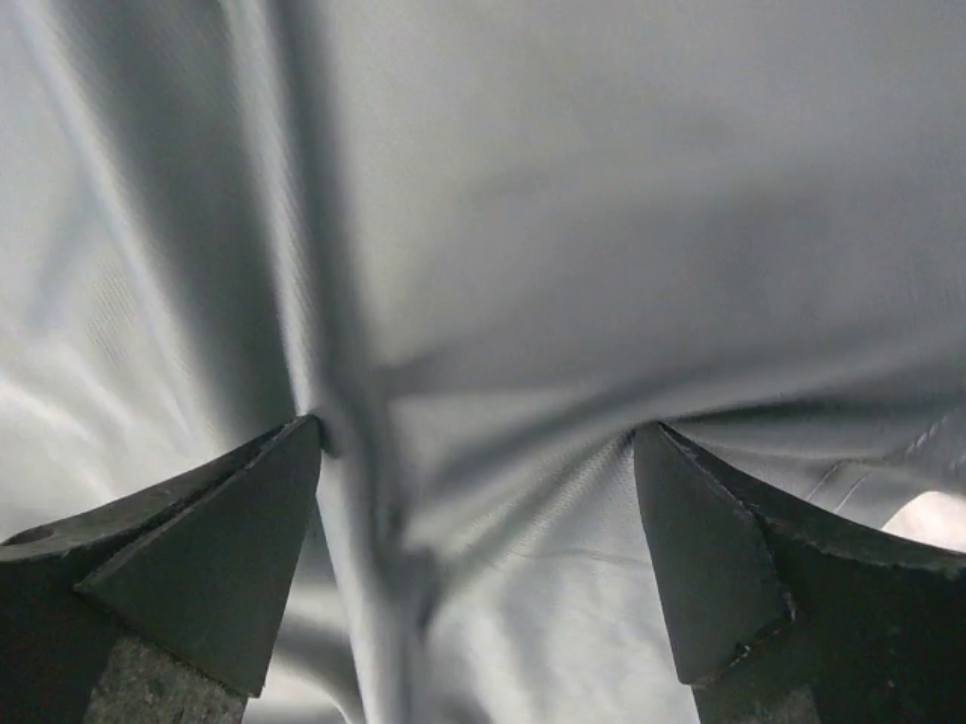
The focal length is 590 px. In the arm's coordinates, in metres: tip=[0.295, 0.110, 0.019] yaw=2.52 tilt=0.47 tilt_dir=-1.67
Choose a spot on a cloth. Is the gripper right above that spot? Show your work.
Cloth: pixel (494, 234)
Where the gripper would land: (486, 410)
Error right in the image ≈ 0.002 m
Error up in the image ≈ 0.048 m
Image right, in the arm's axes = (cos(yaw), sin(yaw)) = (cos(2.52), sin(2.52)) = (-0.813, 0.582)
Image up, in the arm's axes = (-sin(yaw), cos(yaw)) = (-0.582, -0.813)
Move = error right · image right + error up · image up = 0.002 · (-0.813, 0.582) + 0.048 · (-0.582, -0.813) = (-0.030, -0.038) m
Goal = tip + move = (0.295, 0.110) + (-0.030, -0.038) = (0.265, 0.072) m
Distance to move = √((-0.030)² + (-0.038)²) = 0.048 m
Lined up (within 0.02 m)? 0.048 ≥ 0.02, so no
